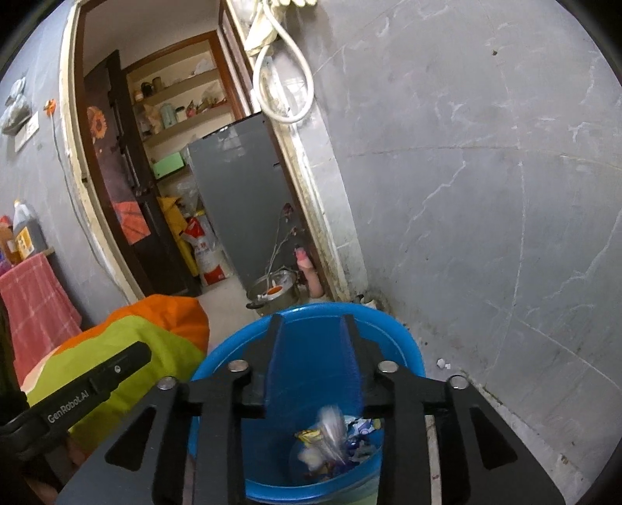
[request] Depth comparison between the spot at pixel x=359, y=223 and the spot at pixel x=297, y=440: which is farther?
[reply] The spot at pixel x=359, y=223.
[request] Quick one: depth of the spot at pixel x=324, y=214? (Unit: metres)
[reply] 0.801 metres.
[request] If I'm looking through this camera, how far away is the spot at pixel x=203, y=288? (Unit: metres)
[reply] 1.590 metres.
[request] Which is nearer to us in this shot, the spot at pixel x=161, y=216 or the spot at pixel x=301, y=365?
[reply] The spot at pixel x=301, y=365.
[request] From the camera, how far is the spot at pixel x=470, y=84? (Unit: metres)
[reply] 0.215 metres.
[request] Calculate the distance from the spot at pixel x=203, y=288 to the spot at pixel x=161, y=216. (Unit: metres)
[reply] 0.592 metres.
